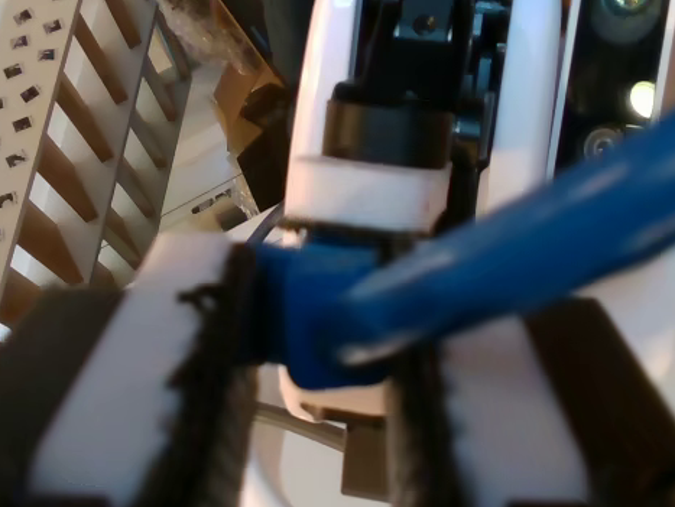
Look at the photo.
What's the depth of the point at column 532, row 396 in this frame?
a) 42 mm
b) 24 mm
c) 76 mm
c
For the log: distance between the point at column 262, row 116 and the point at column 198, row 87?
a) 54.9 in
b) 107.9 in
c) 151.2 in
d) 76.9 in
a
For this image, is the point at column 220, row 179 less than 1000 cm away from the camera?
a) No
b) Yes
b
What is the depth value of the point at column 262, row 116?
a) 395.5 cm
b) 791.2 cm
a
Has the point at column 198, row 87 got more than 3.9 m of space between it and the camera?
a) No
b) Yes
b
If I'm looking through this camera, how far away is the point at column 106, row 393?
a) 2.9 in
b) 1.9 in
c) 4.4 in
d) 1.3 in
a
